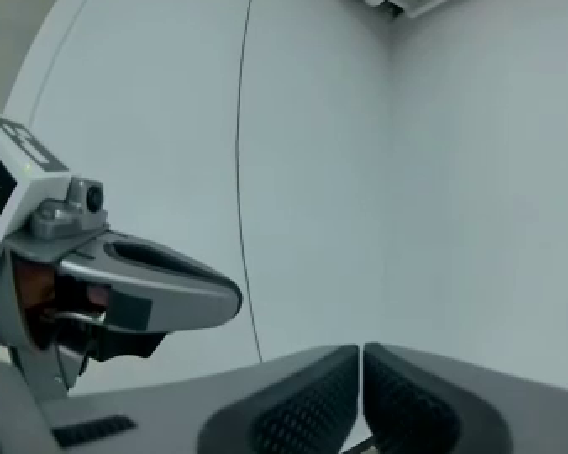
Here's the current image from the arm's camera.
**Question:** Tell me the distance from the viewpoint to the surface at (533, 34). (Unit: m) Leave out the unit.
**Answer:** 0.541

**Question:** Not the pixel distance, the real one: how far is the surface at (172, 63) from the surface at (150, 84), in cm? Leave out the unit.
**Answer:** 10.6

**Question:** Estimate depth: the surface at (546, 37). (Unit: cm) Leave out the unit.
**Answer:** 49.5

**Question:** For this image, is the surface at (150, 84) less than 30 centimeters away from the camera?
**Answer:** no

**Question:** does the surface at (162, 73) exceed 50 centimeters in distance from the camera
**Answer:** yes

